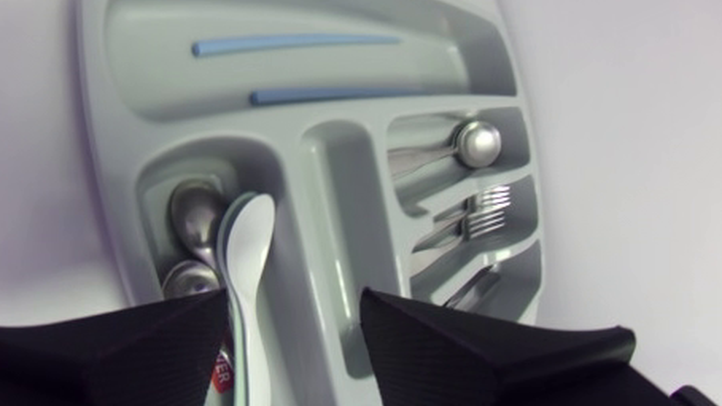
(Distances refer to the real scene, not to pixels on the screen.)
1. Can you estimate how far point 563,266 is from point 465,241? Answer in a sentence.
The segment joining point 465,241 and point 563,266 has a length of 0.391m.
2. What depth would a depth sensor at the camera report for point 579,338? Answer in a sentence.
Seen from the camera, point 579,338 lies at a depth of 0.054m.
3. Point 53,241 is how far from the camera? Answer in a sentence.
The scene depth at point 53,241 is 0.103m.
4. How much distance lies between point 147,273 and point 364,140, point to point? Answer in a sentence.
Point 147,273 and point 364,140 sit about 0.113m from each other.
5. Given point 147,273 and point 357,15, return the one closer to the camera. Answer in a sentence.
For point 147,273 versus point 357,15, closer to the camera is point 147,273.
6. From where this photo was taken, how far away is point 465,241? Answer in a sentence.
From the viewpoint of this photo, point 465,241 is 0.318m away.
